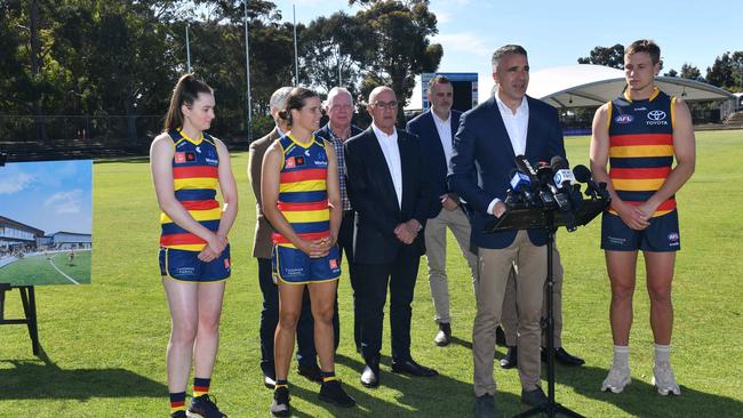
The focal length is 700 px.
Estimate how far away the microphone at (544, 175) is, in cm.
378.5
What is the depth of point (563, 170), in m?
3.73
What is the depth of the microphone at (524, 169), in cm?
387.3
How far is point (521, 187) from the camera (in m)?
3.77
